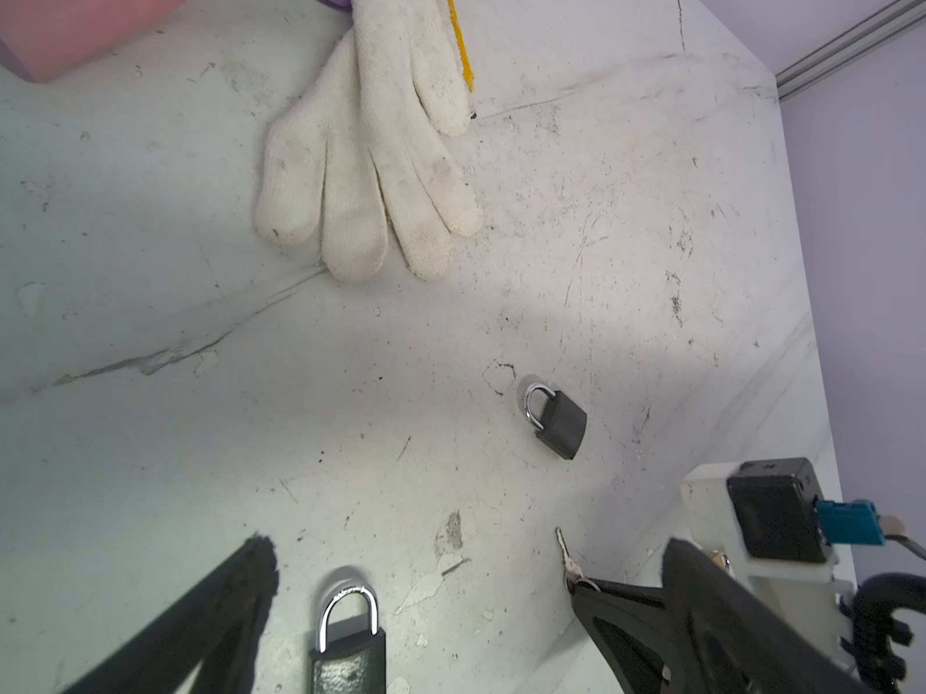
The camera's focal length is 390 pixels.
Q: Someone meant to say 'the left one' of the white knit glove and the padlock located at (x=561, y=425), as the camera sees them, but said 'the right one' by mistake. Which did they intend, the padlock or the white knit glove?
A: the white knit glove
Q: If the arm picks up objects in order from the left of the image to the right, which does it grab first, the padlock or the white knit glove?
A: the white knit glove
